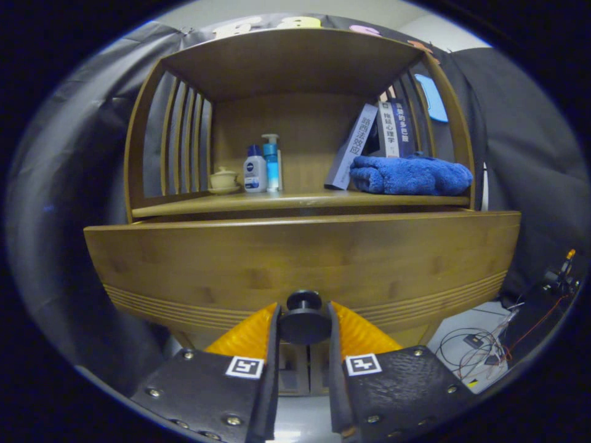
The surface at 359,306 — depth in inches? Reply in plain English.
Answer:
I'd estimate 5.7 inches.
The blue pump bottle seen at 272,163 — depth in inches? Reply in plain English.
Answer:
I'd estimate 19.8 inches.
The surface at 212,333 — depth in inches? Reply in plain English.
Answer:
I'd estimate 5.9 inches.
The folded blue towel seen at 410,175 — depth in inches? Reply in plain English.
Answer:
I'd estimate 8.9 inches.
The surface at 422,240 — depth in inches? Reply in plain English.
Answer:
I'd estimate 5.4 inches.
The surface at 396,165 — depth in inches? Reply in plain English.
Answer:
I'd estimate 9.2 inches.
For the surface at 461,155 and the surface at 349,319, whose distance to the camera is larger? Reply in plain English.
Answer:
It's the surface at 461,155.
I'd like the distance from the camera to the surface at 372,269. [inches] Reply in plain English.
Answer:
Looks like 5.5 inches.
